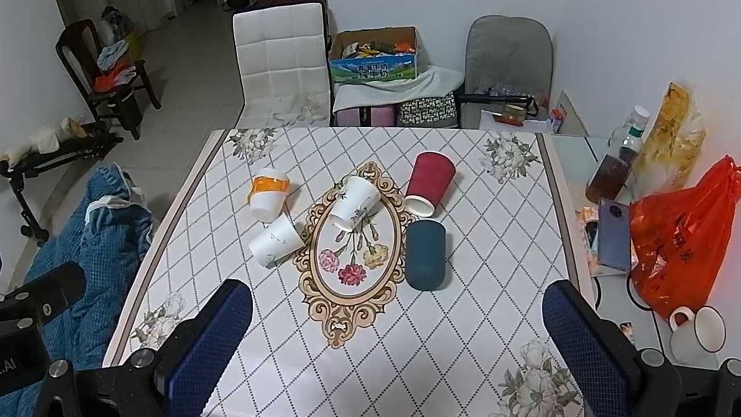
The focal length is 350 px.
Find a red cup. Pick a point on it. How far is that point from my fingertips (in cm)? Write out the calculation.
Where the fingertips would meet: pixel (401, 277), depth ≈ 12.9 cm
Red cup: pixel (432, 171), depth ≈ 68.2 cm
Forward = object depth - fingertip depth = 68.2 - 12.9 = 55.3 cm
Right of the fingertips ≈ 6.6 cm
Down from the fingertips ≈ -5.5 cm
Straight-line distance = √(forward² + right² + down²) = √(55.3² + 6.6² + (-5.5)²) = 56.0 cm
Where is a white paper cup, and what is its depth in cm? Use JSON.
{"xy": [278, 240], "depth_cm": 58.6}
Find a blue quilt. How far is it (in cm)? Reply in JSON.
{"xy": [108, 245], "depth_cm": 83.2}
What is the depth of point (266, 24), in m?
1.28
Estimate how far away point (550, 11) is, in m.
1.28
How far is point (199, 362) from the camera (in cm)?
7.2
